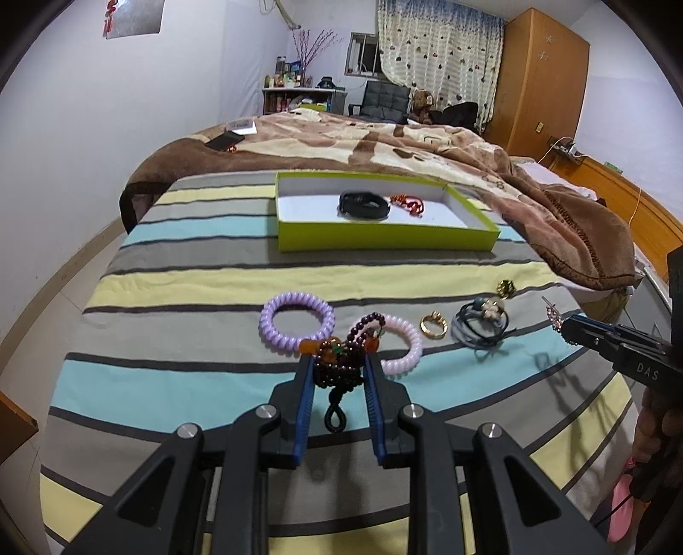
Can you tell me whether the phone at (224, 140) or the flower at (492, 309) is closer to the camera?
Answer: flower
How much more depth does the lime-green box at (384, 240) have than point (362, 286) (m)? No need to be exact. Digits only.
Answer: 0.04
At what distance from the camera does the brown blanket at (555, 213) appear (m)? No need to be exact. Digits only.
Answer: 0.70
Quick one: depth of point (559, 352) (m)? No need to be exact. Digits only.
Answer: 0.19
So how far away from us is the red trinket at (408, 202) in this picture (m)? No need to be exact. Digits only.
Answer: 0.35
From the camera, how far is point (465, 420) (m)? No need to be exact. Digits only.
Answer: 0.14
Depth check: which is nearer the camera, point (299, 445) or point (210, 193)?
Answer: point (299, 445)
